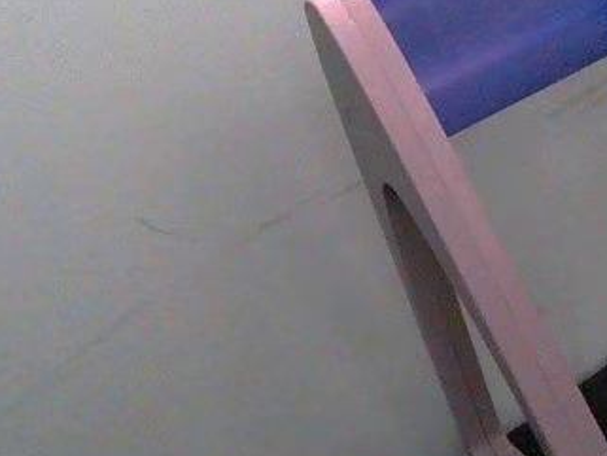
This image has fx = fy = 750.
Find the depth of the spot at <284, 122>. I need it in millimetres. The spot at <284, 122> sits about 378 millimetres away.
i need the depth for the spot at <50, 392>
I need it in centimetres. Around 38.7 centimetres.
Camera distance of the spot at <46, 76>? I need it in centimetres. I'd estimate 34.8 centimetres.
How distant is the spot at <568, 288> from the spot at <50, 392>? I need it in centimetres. Looks like 28.0 centimetres.
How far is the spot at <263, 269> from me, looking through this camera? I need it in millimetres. Around 391 millimetres.
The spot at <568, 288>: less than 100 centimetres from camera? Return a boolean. true
